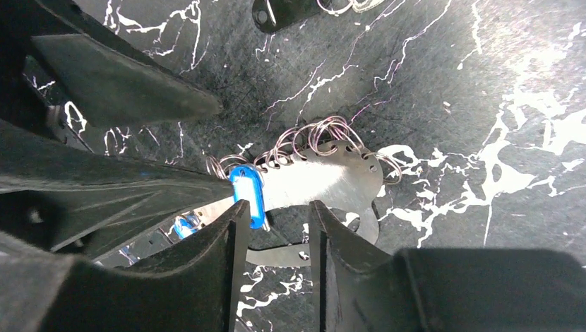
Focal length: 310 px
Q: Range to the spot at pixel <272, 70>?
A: 0.180m
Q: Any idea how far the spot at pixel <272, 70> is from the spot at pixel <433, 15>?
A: 0.087m
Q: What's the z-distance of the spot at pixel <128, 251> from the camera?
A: 0.316m
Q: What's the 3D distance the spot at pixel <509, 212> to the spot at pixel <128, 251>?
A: 0.332m
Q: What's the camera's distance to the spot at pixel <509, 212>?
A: 0.156m
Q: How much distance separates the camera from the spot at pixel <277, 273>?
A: 0.239m
